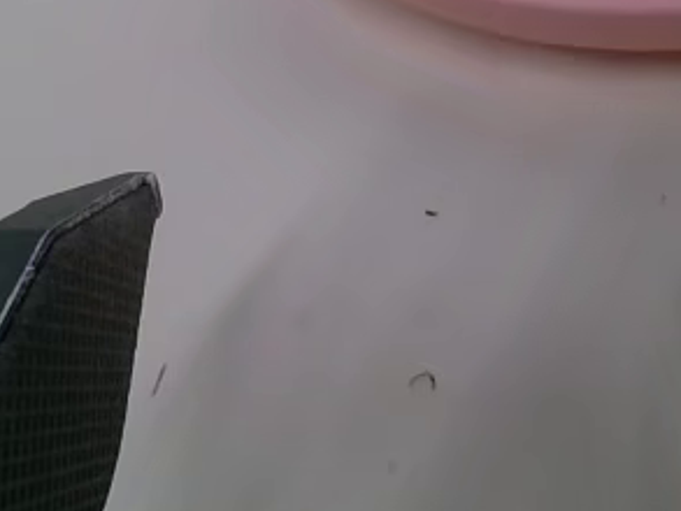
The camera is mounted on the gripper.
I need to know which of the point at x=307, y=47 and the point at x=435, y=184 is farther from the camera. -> the point at x=307, y=47
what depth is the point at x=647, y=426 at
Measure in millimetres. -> around 139 millimeters
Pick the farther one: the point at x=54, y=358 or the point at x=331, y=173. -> the point at x=331, y=173
